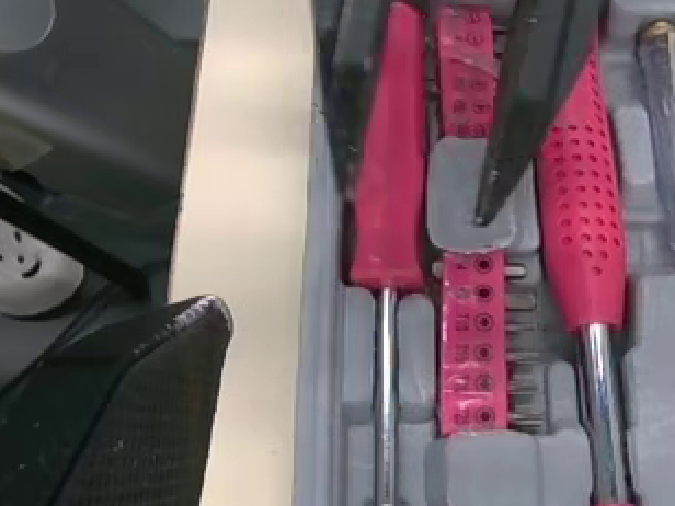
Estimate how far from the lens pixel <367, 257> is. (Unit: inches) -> ~8.4in.
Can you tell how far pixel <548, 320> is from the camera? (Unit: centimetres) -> ~21.4cm.
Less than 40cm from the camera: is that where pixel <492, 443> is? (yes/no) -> Yes.
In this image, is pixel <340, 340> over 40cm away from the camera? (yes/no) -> No.
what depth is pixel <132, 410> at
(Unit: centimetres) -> ~7.3cm.
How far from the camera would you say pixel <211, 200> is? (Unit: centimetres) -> ~24.0cm.
